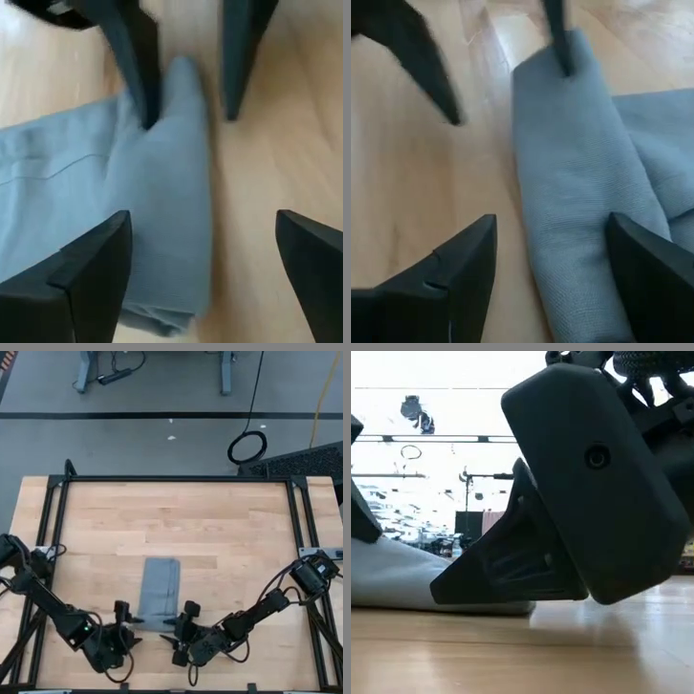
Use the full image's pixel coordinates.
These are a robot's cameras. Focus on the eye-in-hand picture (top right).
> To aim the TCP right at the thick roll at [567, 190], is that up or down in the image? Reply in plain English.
Seen from the hand camera, aiming at the thick roll at [567, 190] calls for a shift up.
